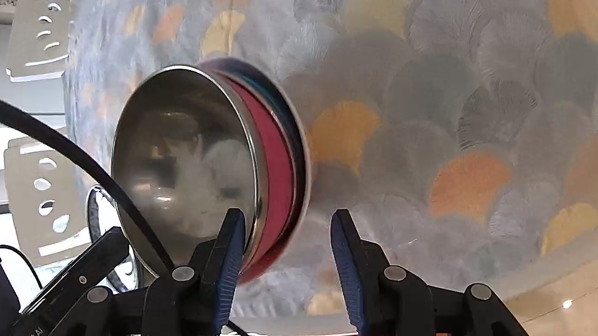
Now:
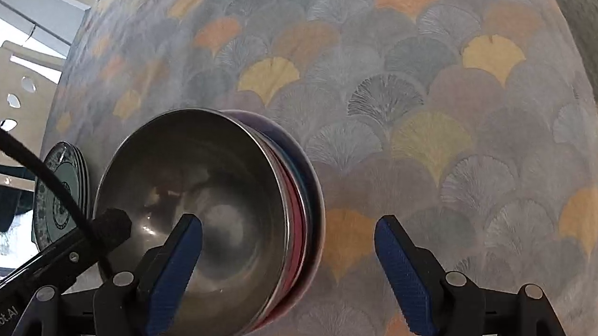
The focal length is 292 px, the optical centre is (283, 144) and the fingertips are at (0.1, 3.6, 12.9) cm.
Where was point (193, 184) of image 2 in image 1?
[187, 134]
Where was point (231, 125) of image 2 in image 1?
[187, 72]
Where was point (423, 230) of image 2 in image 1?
[411, 86]
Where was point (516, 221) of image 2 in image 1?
[503, 37]
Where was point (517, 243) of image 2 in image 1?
[516, 58]
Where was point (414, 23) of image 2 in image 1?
out of view
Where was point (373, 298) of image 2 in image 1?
[398, 176]
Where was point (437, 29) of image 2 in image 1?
out of view
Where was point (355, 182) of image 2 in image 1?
[329, 75]
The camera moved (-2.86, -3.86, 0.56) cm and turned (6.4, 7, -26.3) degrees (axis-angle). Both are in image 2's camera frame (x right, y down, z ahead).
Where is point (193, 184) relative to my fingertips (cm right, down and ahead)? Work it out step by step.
Same point in image 1: (187, 134)
Lens distortion: small
Corrected for the turn = (187, 134) rotated by (-6.4, -7, 26.3) degrees = (155, 114)
Shift in y = 114 - 184 = -70 px
Pixels from centre = 114 - 144 = -30 px
Depth = (focal length * move down - pixels from centre * move ahead) / shift = (292 * (-3.86) - (-30) * 0.56) / (-70) = (-1127.12 - (-16.8)) / (-70) = -1110.32 / (-70) = 15.9 cm
Right of the camera ≈ -5.1 cm
Down from the camera ≈ 2.3 cm
From the fingertips = (right, down, depth) - fingertips = (-5.1, 2.3, 15.9) - (0.1, 3.6, 12.9) = (-5.2, -1.3, 3.0) cm
Between the fingers? no
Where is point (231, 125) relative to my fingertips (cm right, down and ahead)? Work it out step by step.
Same point in image 1: (187, 72)
Lens distortion: too large to triangulate
Estimated depth ≈ 13.6 cm
Right of the camera = (x - centre x) * depth / focal length = (231 - 283) * 13.6 / 292 = -2.4 cm
Down from the camera = (y - centre y) * depth / focal length = (125 - 144) * 13.6 / 292 = -0.9 cm
From the fingertips = (right, down, depth) - fingertips = (-2.4, -0.9, 13.6) - (0.1, 3.6, 12.9) = (-2.5, -4.5, 0.7) cm
Between the fingers? no
